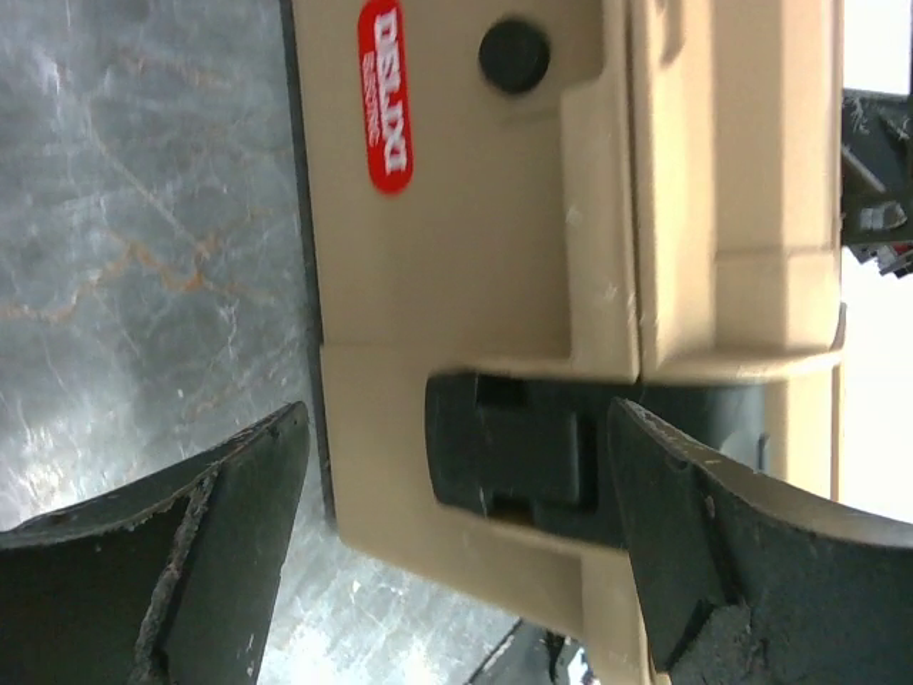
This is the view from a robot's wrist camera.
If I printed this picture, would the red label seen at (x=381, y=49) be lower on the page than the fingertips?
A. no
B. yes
A.
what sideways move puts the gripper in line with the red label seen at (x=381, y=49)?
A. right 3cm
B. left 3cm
B.
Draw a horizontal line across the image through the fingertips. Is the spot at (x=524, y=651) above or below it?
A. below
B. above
A.
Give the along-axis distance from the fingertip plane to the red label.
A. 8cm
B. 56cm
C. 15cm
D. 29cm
C.
